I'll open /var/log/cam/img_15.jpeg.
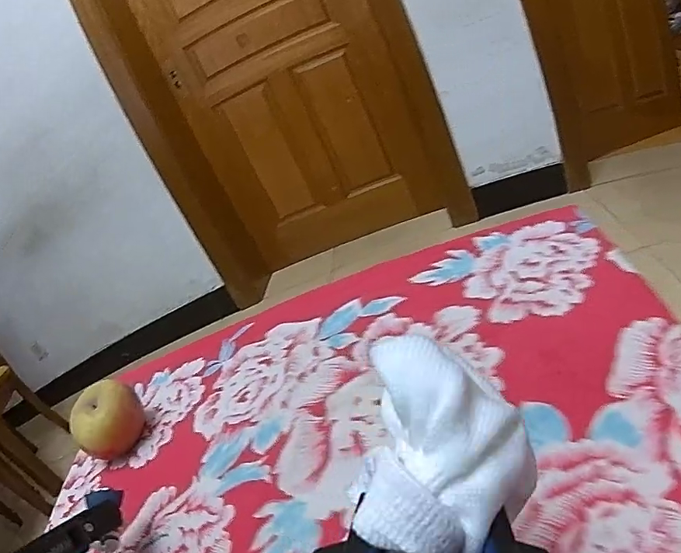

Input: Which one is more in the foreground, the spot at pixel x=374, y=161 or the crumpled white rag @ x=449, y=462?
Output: the crumpled white rag @ x=449, y=462
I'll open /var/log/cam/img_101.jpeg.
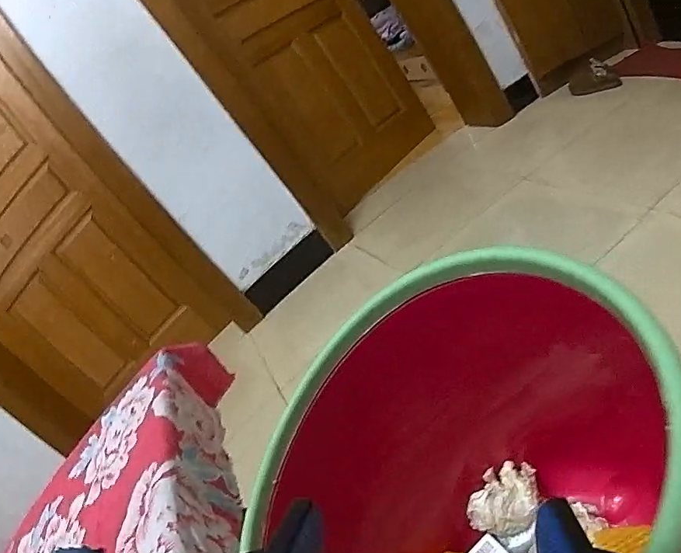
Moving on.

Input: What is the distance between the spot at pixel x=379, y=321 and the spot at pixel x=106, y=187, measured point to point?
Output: approximately 64.7 in
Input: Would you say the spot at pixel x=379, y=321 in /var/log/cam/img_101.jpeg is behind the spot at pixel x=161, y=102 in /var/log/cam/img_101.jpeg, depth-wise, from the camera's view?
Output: no
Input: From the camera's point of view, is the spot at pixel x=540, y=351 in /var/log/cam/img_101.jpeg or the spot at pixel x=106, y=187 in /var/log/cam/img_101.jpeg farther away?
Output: the spot at pixel x=106, y=187 in /var/log/cam/img_101.jpeg
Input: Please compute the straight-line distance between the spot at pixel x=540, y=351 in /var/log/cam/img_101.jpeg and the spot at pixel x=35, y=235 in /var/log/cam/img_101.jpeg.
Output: approximately 73.4 in
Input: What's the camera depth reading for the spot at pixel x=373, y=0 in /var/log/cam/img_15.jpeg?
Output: approximately 52.5 in
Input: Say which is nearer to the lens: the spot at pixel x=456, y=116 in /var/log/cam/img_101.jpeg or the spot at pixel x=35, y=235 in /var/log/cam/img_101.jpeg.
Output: the spot at pixel x=35, y=235 in /var/log/cam/img_101.jpeg
